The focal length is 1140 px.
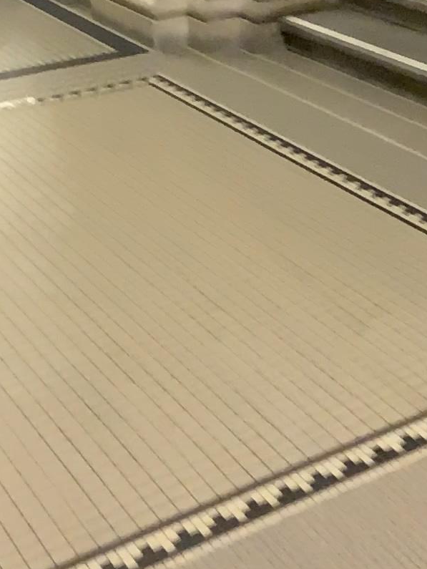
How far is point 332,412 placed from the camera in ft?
8.50

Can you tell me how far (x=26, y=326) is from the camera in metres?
2.99

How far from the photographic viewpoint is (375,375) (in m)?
2.73

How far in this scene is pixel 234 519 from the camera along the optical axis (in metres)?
2.28

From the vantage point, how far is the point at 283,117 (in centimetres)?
437

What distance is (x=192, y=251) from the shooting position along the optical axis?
3371 millimetres

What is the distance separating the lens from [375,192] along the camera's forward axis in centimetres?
370

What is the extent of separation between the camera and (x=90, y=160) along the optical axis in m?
4.02

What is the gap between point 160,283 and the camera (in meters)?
3.19
